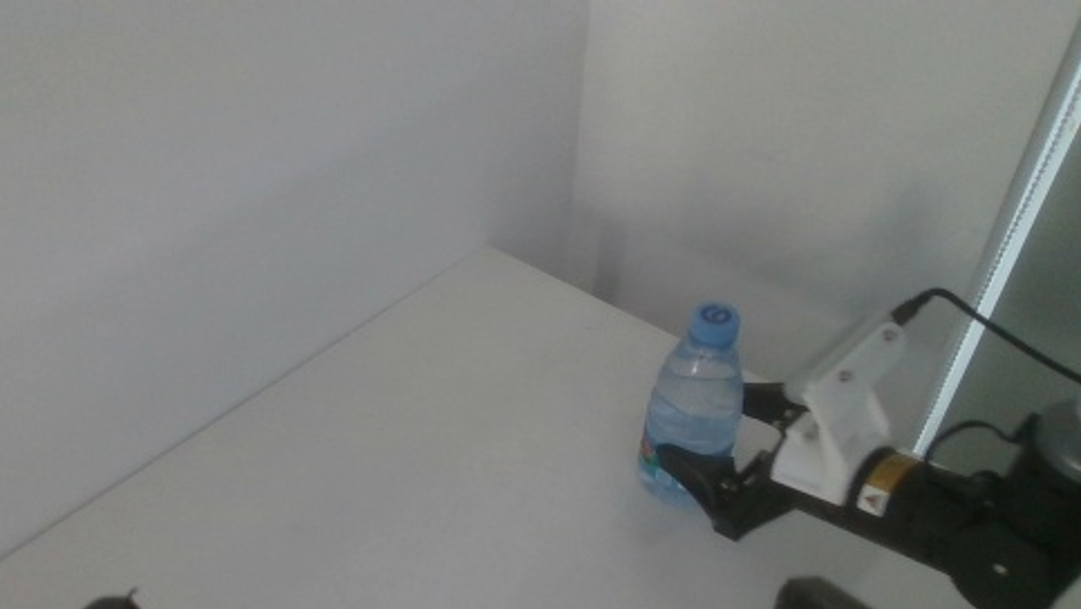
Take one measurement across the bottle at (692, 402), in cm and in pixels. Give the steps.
Real span ≈ 5.8 cm
Edge pixels: (652, 392), (738, 414)
Span in pixels = √((738 - 652)² + (414 - 392)²) = 89 px
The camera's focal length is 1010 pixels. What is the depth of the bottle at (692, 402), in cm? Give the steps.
Depth = focal length × real span / span in pixels = 1010 × 5.8 / 89 = 65.8 cm
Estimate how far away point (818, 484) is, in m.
0.598
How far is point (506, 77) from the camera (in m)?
0.906
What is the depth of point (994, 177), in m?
0.763
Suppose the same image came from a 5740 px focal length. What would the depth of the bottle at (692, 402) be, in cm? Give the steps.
Depth = focal length × real span / span in pixels = 5740 × 5.8 / 89 = 374.1 cm
